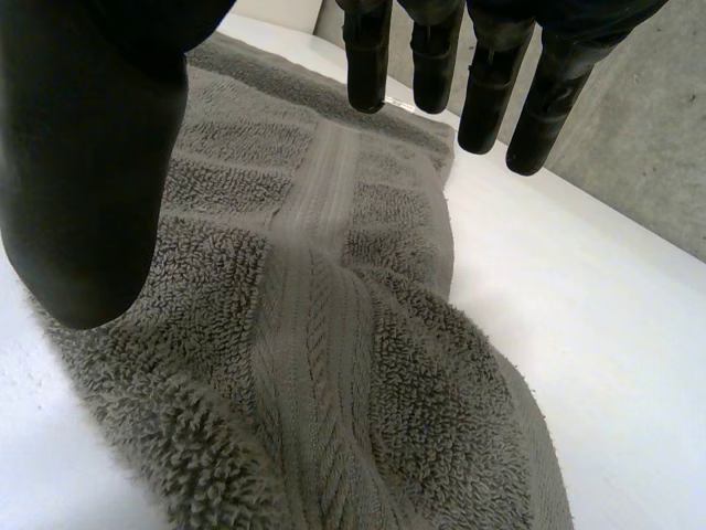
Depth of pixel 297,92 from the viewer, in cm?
39.3 centimetres.
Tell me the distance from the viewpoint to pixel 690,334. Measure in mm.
323 millimetres.
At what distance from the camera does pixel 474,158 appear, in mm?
518 millimetres.
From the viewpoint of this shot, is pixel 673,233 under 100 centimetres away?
Yep.
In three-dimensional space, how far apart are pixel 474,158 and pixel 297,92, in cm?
23.5 centimetres.
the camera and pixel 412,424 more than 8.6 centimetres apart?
Yep.
